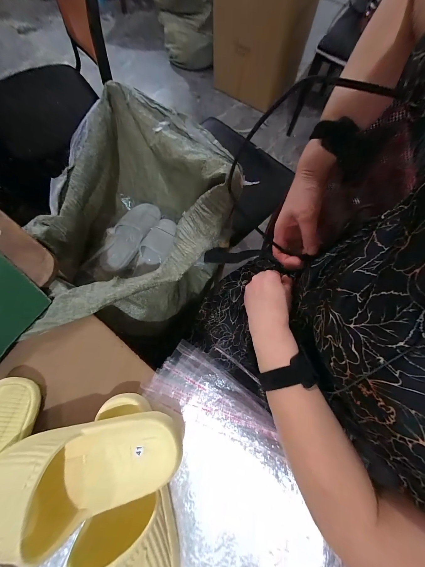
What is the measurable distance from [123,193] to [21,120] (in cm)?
84.8

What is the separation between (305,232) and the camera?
308mm

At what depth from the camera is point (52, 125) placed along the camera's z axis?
42.39 inches

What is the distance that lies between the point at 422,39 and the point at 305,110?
2.000 meters

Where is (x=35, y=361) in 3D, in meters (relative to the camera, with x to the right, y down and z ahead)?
(-0.304, 0.134, 0.358)

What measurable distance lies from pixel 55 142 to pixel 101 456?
1469 millimetres

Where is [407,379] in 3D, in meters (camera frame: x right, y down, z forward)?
(0.137, 0.067, 0.146)

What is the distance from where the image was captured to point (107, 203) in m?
0.725

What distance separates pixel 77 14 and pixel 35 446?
1411 millimetres

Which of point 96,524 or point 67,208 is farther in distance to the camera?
point 67,208

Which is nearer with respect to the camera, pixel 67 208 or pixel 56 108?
pixel 67 208

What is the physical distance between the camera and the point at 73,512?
0.821 feet

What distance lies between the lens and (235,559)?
0.267m

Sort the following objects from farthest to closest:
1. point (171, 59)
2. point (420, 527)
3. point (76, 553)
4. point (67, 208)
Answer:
1. point (171, 59)
2. point (67, 208)
3. point (76, 553)
4. point (420, 527)

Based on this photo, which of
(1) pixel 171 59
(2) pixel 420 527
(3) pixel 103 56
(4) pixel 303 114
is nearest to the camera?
(2) pixel 420 527

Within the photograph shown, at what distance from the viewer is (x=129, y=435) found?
27.5cm

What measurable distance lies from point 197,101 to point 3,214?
211.5cm

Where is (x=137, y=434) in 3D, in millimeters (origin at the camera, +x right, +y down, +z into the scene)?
(-100, 200, 276)

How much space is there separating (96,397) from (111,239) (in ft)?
1.624

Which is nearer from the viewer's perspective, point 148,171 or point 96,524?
point 96,524

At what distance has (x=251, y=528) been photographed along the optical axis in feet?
0.907

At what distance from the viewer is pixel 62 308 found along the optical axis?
364 millimetres

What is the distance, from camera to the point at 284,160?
1485 millimetres
